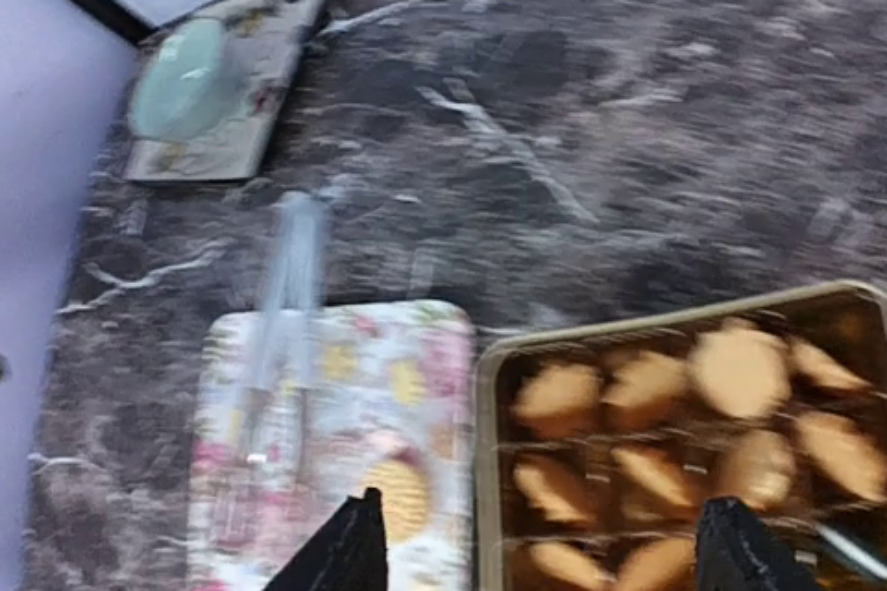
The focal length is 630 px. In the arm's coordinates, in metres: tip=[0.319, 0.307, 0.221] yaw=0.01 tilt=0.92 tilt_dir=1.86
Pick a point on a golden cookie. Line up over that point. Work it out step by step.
Golden cookie: at (656, 567)
Going straight down, the gripper lands at: (686, 495)
Error right in the image: about -0.012 m
Error up in the image: about -0.031 m
Image right, in the arm's axes = (cos(yaw), sin(yaw)) = (cos(0.01), sin(0.01)) = (1.000, 0.010)
Image up, in the arm's axes = (-sin(yaw), cos(yaw)) = (-0.010, 1.000)
Move = error right * image right + error up * image up = -0.012 * (1.000, 0.010) + (-0.031) * (-0.010, 1.000) = (-0.012, -0.031) m
Goal = tip + move = (0.319, 0.307) + (-0.012, -0.031) = (0.307, 0.276) m
Distance to move = sqrt((-0.012)^2 + (-0.031)^2) = 0.033 m
Lined up already (within 0.02 m)? 0.033 >= 0.02, so no
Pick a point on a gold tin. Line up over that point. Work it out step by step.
Gold tin: at (849, 318)
Going straight down, the gripper lands at: (686, 495)
Error right in the image: about 0.075 m
Error up in the image: about 0.065 m
Image right, in the arm's axes = (cos(yaw), sin(yaw)) = (cos(0.01), sin(0.01)) = (1.000, 0.010)
Image up, in the arm's axes = (-sin(yaw), cos(yaw)) = (-0.010, 1.000)
Move = error right * image right + error up * image up = 0.075 * (1.000, 0.010) + 0.065 * (-0.010, 1.000) = (0.074, 0.066) m
Goal = tip + move = (0.319, 0.307) + (0.074, 0.066) = (0.393, 0.373) m
Distance to move = sqrt(0.074^2 + 0.066^2) = 0.099 m
Lined up already (within 0.02 m)? 0.099 >= 0.02, so no
